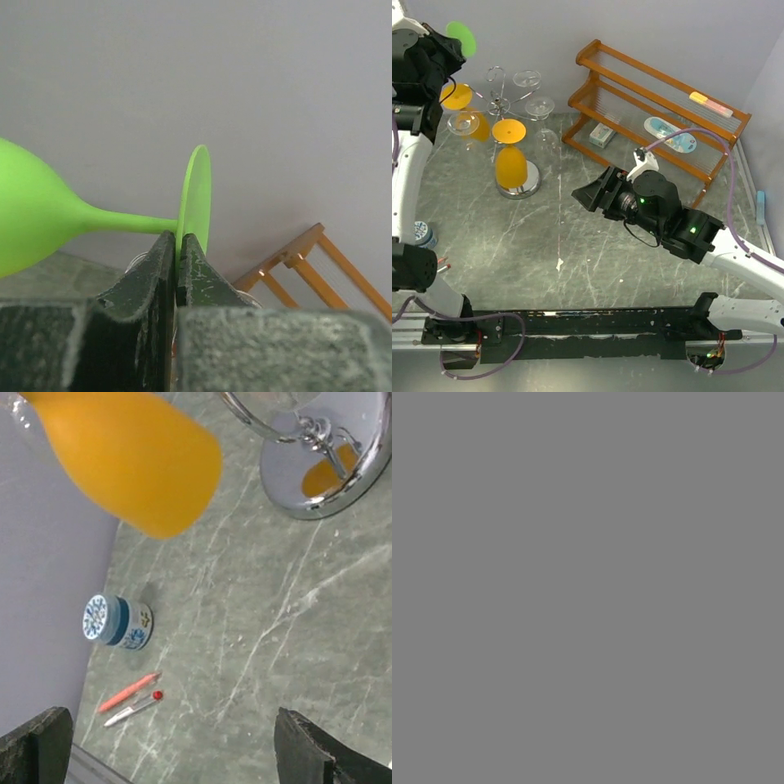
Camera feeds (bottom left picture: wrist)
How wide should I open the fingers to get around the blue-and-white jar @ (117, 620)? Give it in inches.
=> My estimate is 2.4 inches.
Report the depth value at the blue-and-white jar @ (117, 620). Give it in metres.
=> About 0.615 metres from the camera.
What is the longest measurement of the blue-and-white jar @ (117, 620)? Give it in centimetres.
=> I'd guess 9.2 centimetres.
